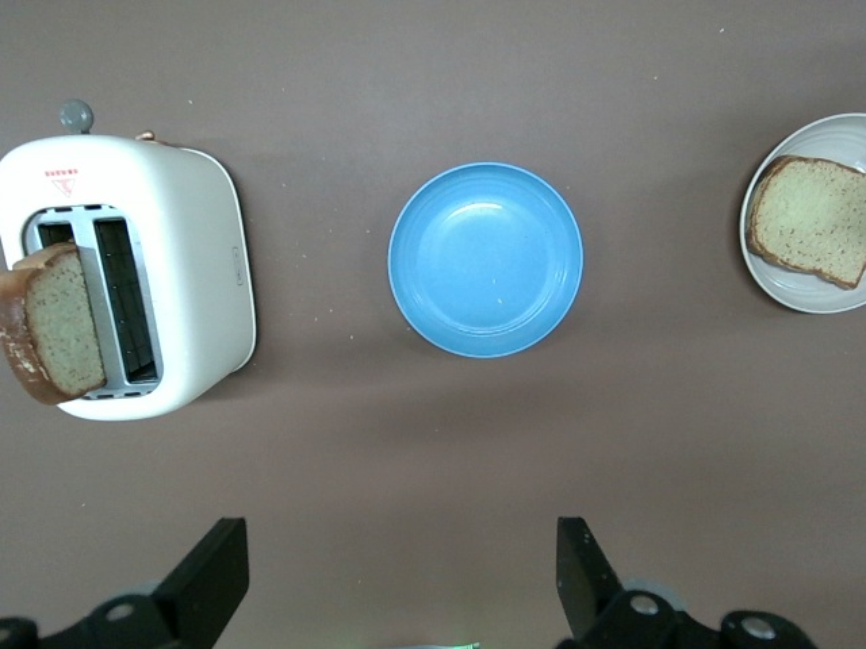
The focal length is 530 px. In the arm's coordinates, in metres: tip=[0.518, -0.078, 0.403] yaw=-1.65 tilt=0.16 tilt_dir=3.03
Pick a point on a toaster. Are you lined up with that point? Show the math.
Toaster: pixel (190, 277)
Where the gripper would land: (429, 295)
Error right in the image ≈ -0.185 m
Error up in the image ≈ 0.043 m
Image right, in the arm's axes = (cos(yaw), sin(yaw)) = (cos(-1.65), sin(-1.65)) = (-0.079, -0.997)
Image up, in the arm's axes = (-sin(yaw), cos(yaw)) = (0.997, -0.079)
Move = error right * image right + error up * image up = -0.185 * (-0.079, -0.997) + 0.043 * (0.997, -0.079) = (0.057, 0.181) m
Target = tip + move = (0.518, -0.078) + (0.057, 0.181) = (0.575, 0.103) m
Length of the move = sqrt(0.057^2 + 0.181^2) = 0.190 m
Lined up (within 0.02 m)? 0.190 >= 0.02, so no
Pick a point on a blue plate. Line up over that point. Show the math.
Blue plate: pixel (485, 261)
Where the gripper would land: (429, 295)
Error right in the image ≈ 0.060 m
Error up in the image ≈ 0.034 m
Image right, in the arm's axes = (cos(yaw), sin(yaw)) = (cos(-1.65), sin(-1.65)) = (-0.079, -0.997)
Image up, in the arm's axes = (-sin(yaw), cos(yaw)) = (0.997, -0.079)
Move = error right * image right + error up * image up = 0.060 * (-0.079, -0.997) + 0.034 * (0.997, -0.079) = (0.029, -0.063) m
Target = tip + move = (0.518, -0.078) + (0.029, -0.063) = (0.547, -0.141) m
Length of the move = sqrt(0.029^2 + (-0.063)^2) = 0.069 m
Lined up before moving (within 0.02 m)? 0.069 >= 0.02, so no
